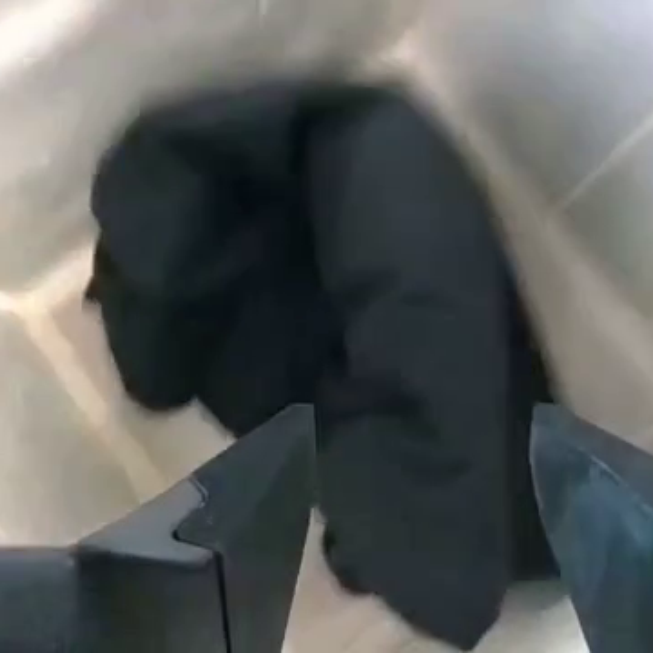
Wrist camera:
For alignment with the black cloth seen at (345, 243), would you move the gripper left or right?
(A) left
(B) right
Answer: A
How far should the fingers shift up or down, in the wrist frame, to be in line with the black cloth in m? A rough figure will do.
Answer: Up: 0.01 m
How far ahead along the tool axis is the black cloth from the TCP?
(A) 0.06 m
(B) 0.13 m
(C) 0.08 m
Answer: B
